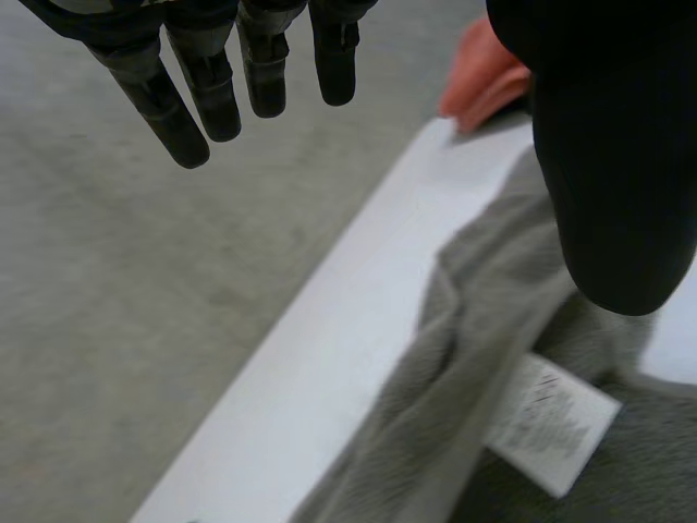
1. checking depth order, the surface at (x=456, y=325) or the surface at (x=107, y=313) nearer the camera?
the surface at (x=456, y=325)
2. What is the depth value of the surface at (x=97, y=247) (cm)?
63.0 centimetres
3. Which one is more distant from the lens: the surface at (x=449, y=371) or the surface at (x=362, y=378)?
the surface at (x=362, y=378)
4. whether the surface at (x=124, y=287) is farther from the viewer than the surface at (x=575, y=473)
(yes/no)
yes
